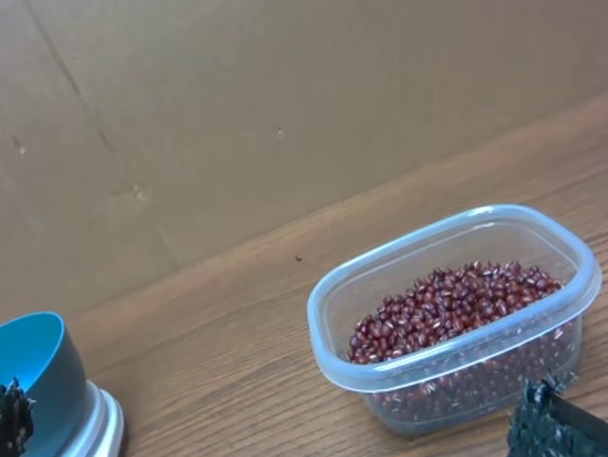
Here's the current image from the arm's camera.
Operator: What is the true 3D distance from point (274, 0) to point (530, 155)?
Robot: About 12.6 inches
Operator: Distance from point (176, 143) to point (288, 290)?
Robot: About 9.1 inches
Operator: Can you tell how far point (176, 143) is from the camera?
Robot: About 23.1 inches
